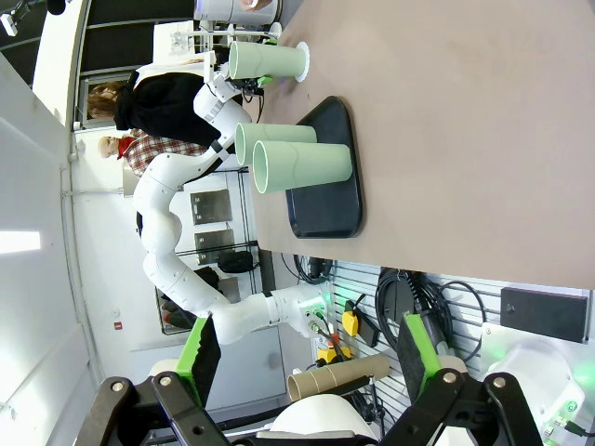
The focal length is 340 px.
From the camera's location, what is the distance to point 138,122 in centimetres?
182.2

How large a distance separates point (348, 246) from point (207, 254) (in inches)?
155.37

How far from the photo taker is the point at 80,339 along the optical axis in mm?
3304

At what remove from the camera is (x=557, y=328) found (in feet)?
1.163

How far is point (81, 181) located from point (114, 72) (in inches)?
59.61

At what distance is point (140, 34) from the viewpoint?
3676 millimetres

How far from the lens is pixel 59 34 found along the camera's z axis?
307.7 centimetres

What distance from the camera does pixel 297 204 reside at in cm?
83.7

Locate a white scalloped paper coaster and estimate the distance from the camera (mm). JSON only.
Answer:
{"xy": [306, 69], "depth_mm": 686}

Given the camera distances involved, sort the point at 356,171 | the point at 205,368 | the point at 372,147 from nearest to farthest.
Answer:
the point at 205,368
the point at 372,147
the point at 356,171

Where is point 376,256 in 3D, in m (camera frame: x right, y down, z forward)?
(0.130, 0.039, 0.541)

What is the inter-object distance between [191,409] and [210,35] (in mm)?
3436

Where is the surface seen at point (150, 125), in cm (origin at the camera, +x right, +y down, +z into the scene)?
(-89.2, -65.0, 183.6)

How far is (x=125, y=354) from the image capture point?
3966 mm

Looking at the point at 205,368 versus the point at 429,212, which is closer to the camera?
the point at 205,368

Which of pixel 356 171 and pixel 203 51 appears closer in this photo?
pixel 356 171

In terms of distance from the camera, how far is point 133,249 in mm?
4025

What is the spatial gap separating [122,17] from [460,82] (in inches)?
196.19
